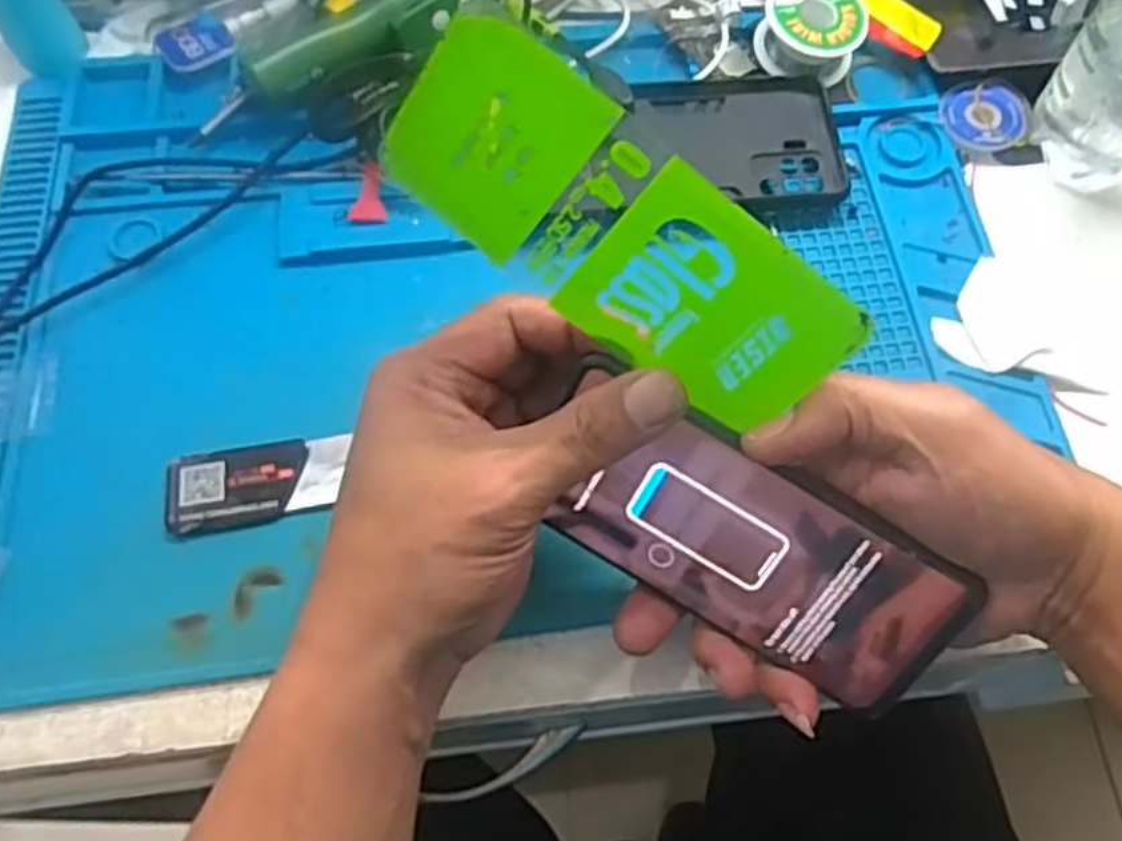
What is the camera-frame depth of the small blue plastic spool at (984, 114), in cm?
48.6
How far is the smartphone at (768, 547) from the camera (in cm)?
32.3
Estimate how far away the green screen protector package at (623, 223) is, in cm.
28.3
